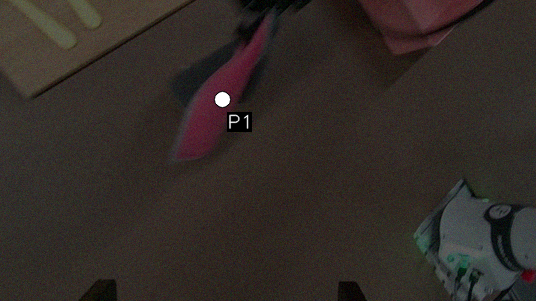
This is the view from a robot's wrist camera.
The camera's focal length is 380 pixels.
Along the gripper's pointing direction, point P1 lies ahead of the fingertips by 238 mm.
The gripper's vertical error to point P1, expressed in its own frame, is 91 mm up.
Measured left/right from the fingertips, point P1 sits 22 mm left.
